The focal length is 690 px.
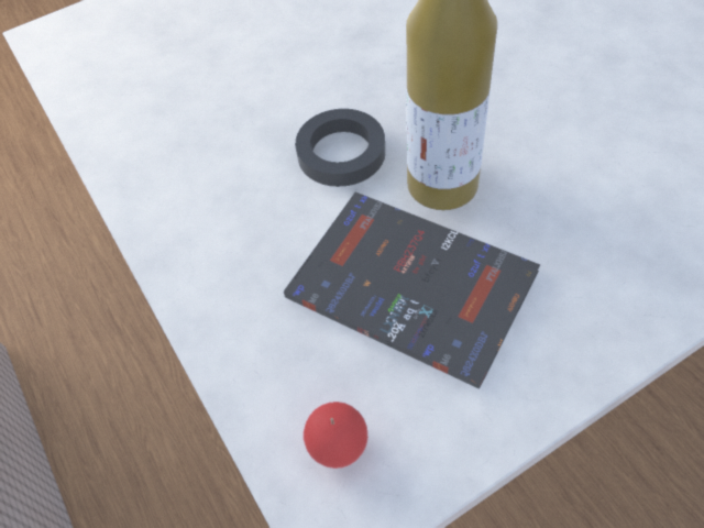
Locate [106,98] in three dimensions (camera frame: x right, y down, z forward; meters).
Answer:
(-0.353, -0.238, 0.993)

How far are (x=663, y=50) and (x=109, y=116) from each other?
2.568 ft

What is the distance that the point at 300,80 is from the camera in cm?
98.5

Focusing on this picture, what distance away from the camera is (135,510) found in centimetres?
137.1

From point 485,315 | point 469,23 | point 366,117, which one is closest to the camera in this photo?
point 469,23

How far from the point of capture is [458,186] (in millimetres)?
801

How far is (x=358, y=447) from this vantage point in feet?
2.078

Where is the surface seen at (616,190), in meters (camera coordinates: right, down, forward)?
(0.318, -0.088, 0.832)

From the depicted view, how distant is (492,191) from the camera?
2.772ft

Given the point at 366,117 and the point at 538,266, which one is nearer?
the point at 538,266

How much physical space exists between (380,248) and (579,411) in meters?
0.276

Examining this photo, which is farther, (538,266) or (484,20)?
(538,266)

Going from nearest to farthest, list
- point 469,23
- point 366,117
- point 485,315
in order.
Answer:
point 469,23 → point 485,315 → point 366,117

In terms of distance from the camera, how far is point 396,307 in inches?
29.39

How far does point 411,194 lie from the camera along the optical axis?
2.775ft

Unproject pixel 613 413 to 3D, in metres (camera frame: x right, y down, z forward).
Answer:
(0.535, 0.305, 1.415)

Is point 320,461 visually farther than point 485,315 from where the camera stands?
No

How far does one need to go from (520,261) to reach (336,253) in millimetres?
208

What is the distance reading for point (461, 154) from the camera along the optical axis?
757 mm

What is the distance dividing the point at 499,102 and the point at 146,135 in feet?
1.579

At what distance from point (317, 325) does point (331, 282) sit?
0.051 meters

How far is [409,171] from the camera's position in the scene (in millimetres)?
820

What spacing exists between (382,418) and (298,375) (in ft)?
0.327
